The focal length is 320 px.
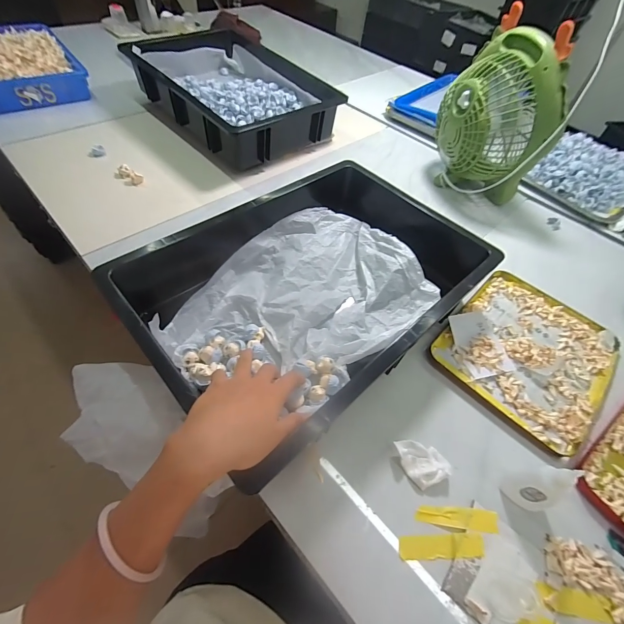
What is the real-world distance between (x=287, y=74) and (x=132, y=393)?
0.82 m

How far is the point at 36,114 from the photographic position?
72.6 centimetres

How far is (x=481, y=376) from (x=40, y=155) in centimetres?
89.0

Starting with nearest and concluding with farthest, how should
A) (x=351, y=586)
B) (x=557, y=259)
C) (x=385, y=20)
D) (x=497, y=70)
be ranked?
(x=351, y=586) → (x=497, y=70) → (x=557, y=259) → (x=385, y=20)

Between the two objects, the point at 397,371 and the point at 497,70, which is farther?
the point at 497,70

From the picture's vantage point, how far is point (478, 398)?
412mm

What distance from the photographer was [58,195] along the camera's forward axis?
566 millimetres

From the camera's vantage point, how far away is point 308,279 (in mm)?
491

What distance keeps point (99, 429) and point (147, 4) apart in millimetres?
1376

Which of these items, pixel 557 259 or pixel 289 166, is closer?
pixel 557 259

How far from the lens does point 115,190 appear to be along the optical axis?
0.60 metres

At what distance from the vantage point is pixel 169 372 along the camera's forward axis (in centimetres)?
31.2

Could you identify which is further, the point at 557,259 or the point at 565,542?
the point at 557,259

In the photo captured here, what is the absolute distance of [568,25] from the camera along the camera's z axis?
1.553ft

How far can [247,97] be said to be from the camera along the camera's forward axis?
0.74m

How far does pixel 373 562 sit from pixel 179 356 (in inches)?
11.68

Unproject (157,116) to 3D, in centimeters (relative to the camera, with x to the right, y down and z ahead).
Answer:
(-36.7, -46.5, 76.3)

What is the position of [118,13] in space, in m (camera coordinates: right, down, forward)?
(-0.618, -0.952, 1.022)

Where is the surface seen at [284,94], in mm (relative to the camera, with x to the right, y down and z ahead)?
(-64, -513, 757)

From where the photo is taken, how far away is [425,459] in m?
0.36

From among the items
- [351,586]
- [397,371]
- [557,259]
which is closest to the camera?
[351,586]

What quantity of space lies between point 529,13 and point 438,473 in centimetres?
216.2

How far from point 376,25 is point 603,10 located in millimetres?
1261
